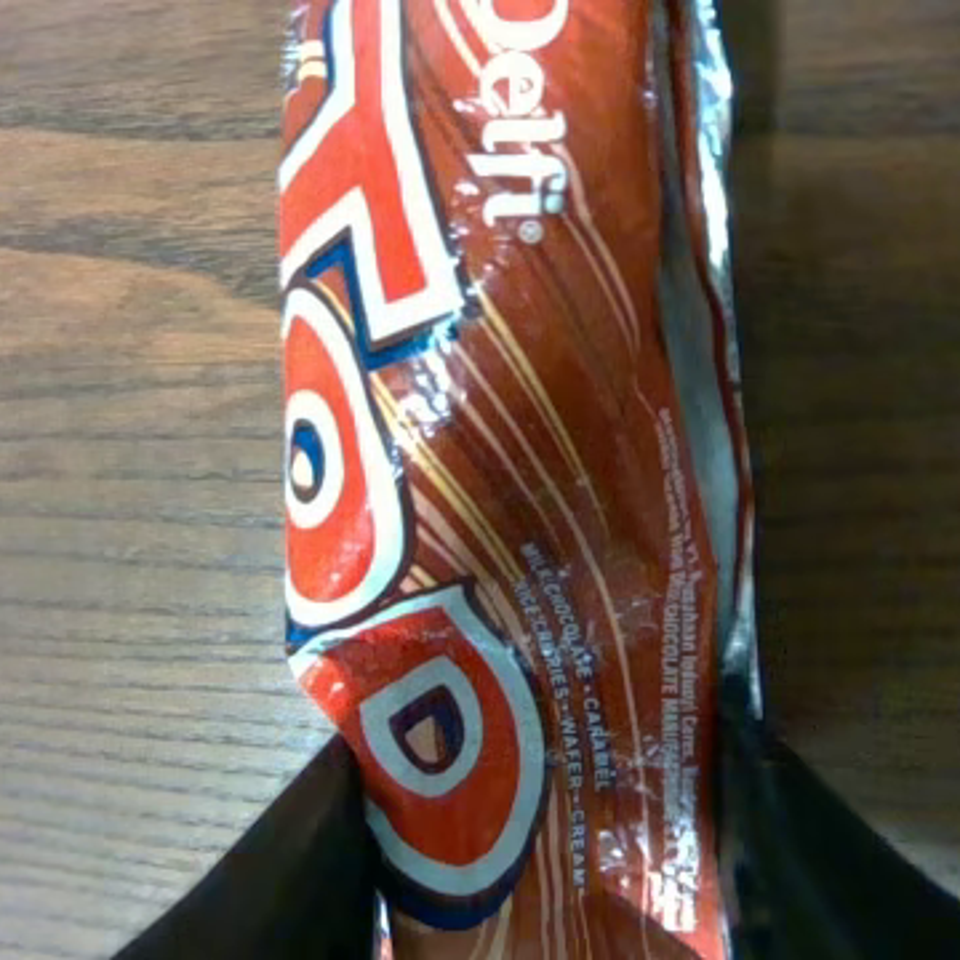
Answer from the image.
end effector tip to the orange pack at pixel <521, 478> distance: 40 mm
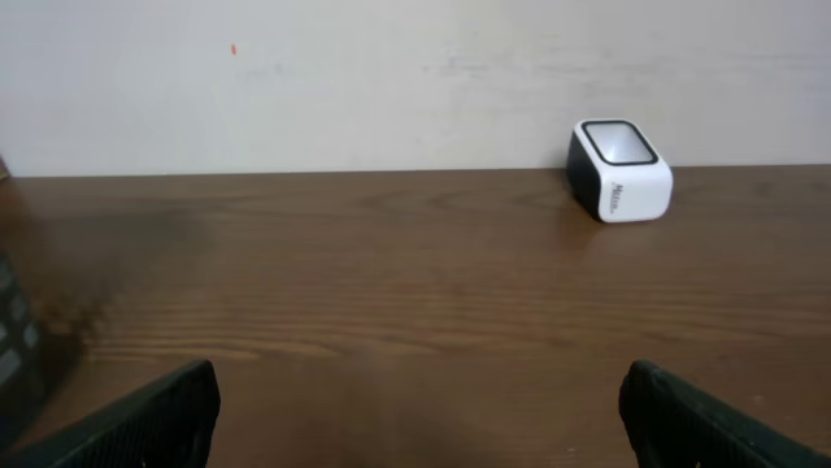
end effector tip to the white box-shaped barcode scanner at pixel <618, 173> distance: 429 mm
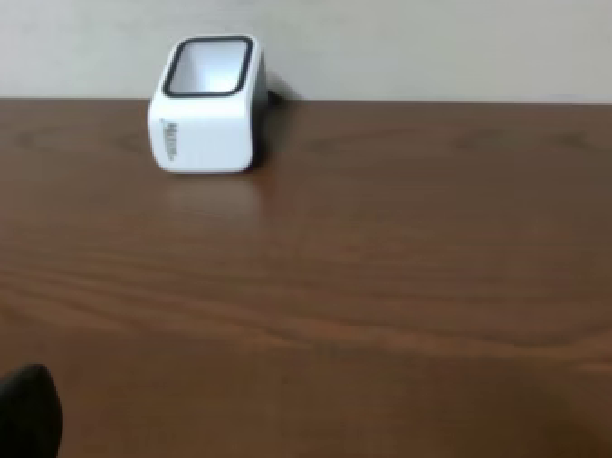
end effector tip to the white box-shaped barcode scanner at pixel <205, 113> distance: 392 mm
